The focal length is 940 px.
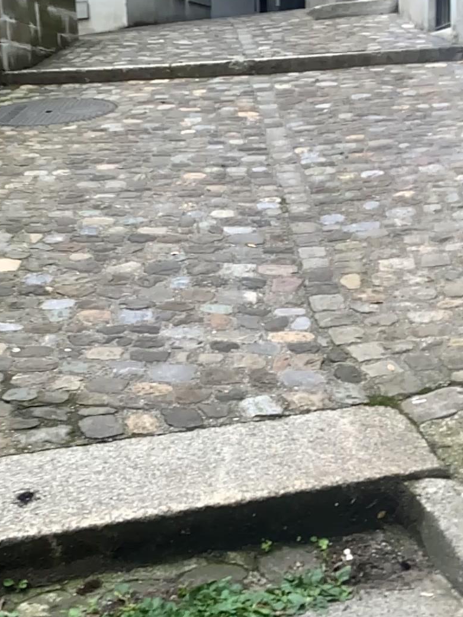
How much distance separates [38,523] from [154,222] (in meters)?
1.75

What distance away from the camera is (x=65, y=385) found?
2.16m

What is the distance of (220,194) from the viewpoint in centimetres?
348

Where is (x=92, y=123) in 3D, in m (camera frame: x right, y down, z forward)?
(-0.68, -0.90, 4.57)

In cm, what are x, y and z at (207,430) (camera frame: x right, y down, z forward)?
(-5, 25, 197)

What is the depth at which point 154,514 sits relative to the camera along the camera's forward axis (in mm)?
1676

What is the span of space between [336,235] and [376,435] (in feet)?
3.95

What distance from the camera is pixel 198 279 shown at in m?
2.77

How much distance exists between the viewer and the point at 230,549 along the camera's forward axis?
1707 mm

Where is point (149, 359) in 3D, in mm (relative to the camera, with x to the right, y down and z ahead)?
(-200, 125, 2300)

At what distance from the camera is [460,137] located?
392cm

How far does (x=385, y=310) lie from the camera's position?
2.50 m

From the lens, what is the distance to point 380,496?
1.83m

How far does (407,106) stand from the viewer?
4.58 metres
